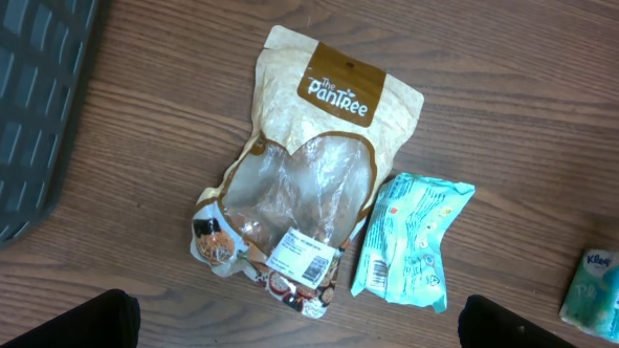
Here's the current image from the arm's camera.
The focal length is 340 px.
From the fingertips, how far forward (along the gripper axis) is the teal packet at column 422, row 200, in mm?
The teal packet at column 422, row 200: 182 mm.

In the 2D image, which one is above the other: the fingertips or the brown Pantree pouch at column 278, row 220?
The brown Pantree pouch at column 278, row 220 appears above the fingertips in the 2D image.

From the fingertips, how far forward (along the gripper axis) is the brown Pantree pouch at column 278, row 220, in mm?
The brown Pantree pouch at column 278, row 220: 166 mm.

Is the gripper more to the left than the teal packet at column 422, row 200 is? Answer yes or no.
yes

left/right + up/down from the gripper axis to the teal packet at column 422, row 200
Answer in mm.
The in-plane displacement from the gripper axis to the teal packet at column 422, row 200 amounts to 106 mm right and 62 mm down.

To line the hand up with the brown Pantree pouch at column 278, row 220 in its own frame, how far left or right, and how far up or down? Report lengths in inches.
Move the gripper 0.6 in left and 2.8 in down.

